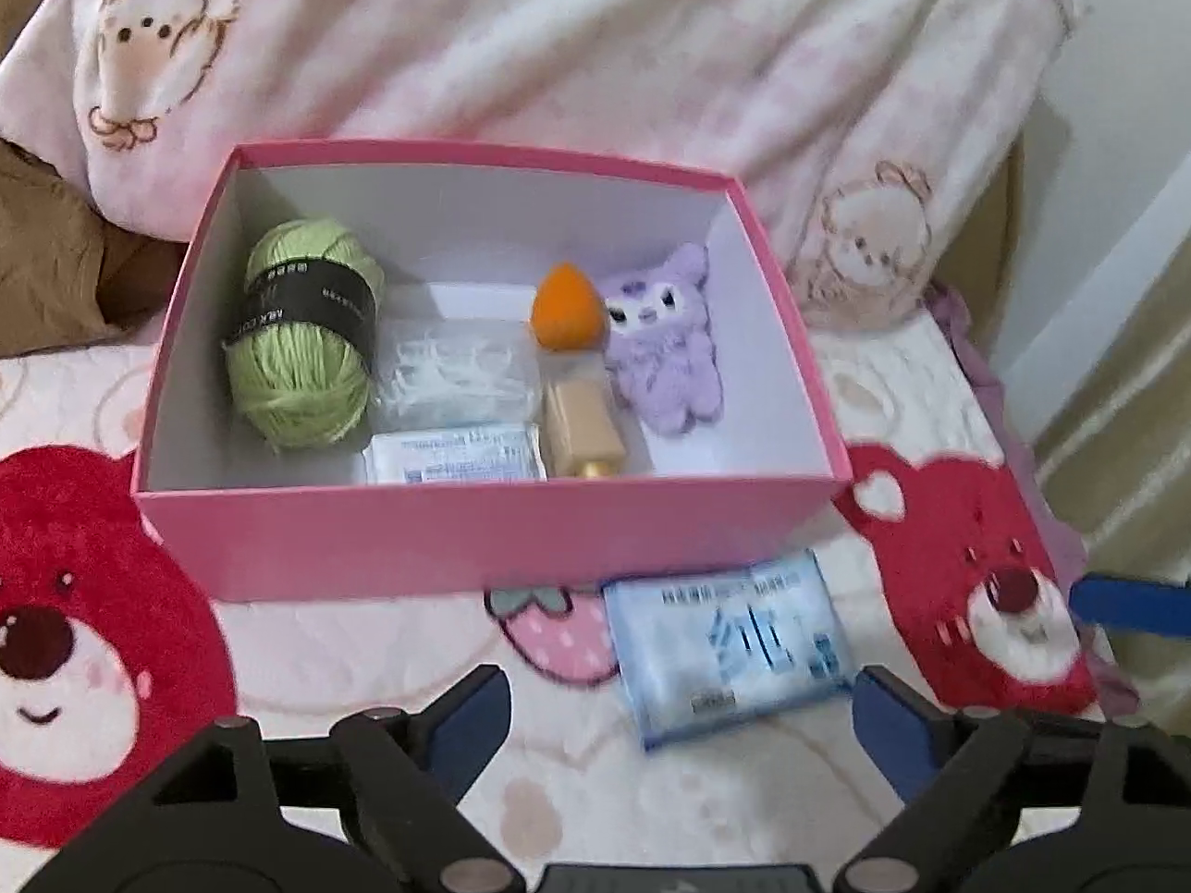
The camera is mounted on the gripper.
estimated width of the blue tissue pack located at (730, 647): 78 mm
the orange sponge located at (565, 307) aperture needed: 41 mm
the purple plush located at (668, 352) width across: 62 mm
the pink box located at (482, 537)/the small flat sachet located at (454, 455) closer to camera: the pink box
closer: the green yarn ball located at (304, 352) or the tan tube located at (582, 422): the green yarn ball
